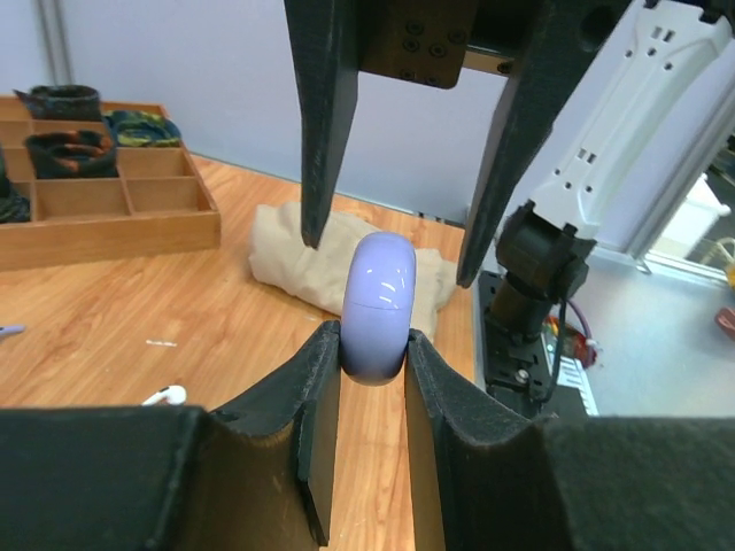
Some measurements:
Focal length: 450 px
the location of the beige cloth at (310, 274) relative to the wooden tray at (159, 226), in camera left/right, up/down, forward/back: 16.3 centimeters right, 5.2 centimeters down and 0.4 centimeters back
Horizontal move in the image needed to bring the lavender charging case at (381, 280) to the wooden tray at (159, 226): left.
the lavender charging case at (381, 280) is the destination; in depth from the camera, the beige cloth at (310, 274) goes closer
